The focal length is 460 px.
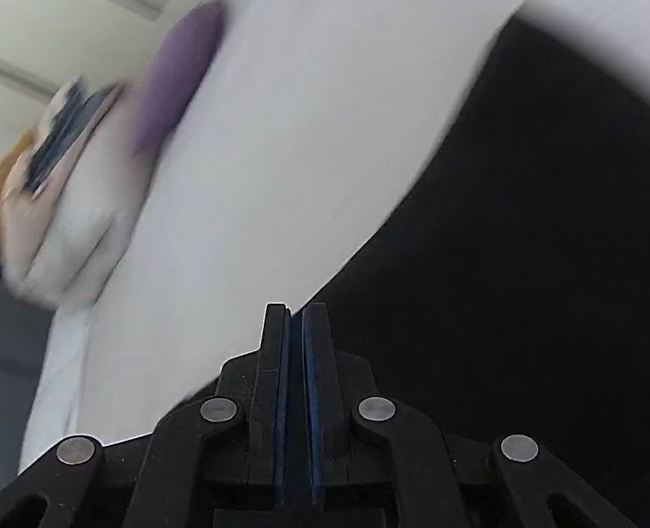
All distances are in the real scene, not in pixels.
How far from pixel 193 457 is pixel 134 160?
1053mm

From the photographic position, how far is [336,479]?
0.073 meters

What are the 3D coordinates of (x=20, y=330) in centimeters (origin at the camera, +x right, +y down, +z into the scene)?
(-112.3, 28.0, 145.4)

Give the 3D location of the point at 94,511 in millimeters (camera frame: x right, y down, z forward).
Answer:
(-37, 42, 62)

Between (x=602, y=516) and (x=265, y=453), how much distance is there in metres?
0.059

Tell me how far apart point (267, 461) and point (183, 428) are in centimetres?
1.6

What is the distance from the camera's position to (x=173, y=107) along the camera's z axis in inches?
37.86

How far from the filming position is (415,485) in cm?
6.5

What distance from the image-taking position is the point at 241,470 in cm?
7.4

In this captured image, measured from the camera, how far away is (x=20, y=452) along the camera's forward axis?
1.196m

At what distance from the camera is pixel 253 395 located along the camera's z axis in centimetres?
9.3

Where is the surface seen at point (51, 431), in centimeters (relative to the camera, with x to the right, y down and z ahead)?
(-76.7, 50.2, 110.1)

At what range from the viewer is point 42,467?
6.3cm

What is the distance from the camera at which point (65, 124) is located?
1.002 m

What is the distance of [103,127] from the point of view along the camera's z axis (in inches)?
40.51

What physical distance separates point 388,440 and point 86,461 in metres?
0.052
